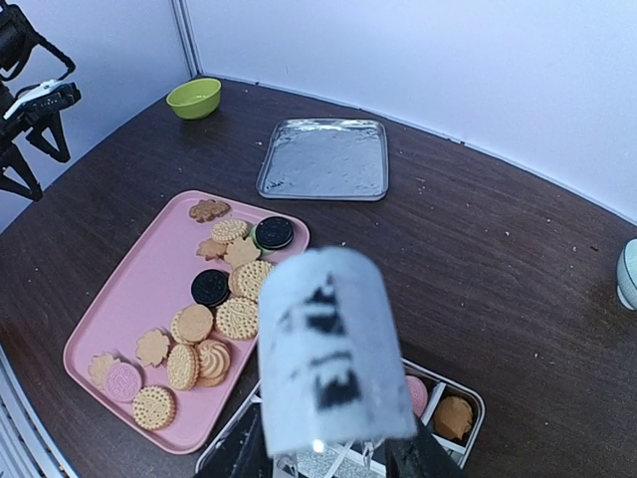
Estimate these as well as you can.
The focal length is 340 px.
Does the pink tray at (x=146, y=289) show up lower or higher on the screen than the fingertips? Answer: The pink tray at (x=146, y=289) is higher in the picture.
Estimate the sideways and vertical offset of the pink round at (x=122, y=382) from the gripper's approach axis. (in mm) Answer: Aligning the claw with the pink round at (x=122, y=382) in the gripper's frame takes 214 mm to the left and 170 mm down.
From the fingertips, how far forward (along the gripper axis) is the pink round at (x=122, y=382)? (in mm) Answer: 140 mm.
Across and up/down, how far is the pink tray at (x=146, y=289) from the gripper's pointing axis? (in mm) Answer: To center the pink tray at (x=146, y=289) on the tool axis, the gripper moves 222 mm to the left and 124 mm down.
